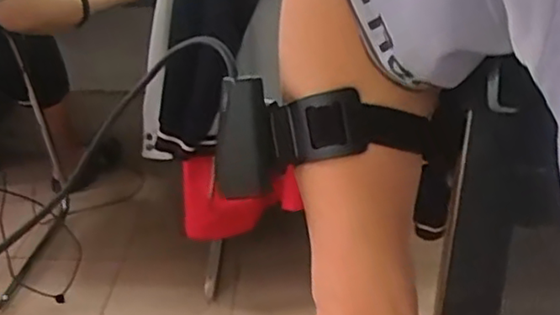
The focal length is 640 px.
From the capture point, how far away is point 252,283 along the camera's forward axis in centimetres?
151.2

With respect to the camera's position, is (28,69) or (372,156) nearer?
(372,156)

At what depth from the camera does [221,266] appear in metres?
1.47

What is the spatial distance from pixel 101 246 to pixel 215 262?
0.46 m

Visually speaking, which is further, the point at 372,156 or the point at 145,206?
the point at 145,206

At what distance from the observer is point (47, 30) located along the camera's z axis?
4.512 feet

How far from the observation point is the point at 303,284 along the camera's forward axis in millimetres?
1565

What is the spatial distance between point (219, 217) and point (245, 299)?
26.5cm

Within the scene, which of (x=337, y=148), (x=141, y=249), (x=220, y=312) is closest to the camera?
(x=337, y=148)

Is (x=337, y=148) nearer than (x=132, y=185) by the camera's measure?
Yes

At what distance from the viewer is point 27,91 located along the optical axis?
1544 mm

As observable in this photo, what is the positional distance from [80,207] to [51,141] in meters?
0.21

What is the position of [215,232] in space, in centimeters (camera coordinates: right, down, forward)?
(-13.6, 15.7, 133.6)

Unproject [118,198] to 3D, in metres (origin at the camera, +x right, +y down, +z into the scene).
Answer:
(-0.492, 0.125, 1.922)

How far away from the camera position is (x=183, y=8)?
120.6cm

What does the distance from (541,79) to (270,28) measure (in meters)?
0.97

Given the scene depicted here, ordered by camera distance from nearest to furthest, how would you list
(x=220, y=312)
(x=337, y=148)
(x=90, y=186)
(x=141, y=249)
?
(x=337, y=148) < (x=220, y=312) < (x=141, y=249) < (x=90, y=186)

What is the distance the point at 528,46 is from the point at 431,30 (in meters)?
0.06

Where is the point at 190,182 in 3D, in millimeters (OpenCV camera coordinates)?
(-180, 51, 1276)

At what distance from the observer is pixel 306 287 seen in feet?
5.16

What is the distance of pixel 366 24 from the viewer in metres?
0.33

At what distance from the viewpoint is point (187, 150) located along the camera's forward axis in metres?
1.23

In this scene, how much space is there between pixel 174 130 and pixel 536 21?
3.326 feet
